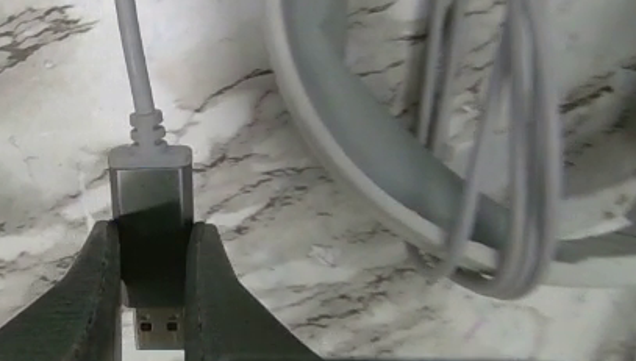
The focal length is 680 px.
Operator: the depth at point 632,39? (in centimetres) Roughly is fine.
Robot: That's 26 cm.
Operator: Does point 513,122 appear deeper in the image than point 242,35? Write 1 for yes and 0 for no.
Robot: 0
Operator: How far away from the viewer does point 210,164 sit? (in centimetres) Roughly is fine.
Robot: The depth is 24 cm.
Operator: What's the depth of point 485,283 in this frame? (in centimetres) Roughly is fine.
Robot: It's roughly 20 cm from the lens.
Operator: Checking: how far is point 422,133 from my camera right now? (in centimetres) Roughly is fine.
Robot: Looks like 25 cm.
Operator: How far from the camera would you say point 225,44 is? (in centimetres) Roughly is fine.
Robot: The depth is 23 cm.
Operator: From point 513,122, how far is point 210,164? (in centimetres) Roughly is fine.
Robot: Around 10 cm, point to point.
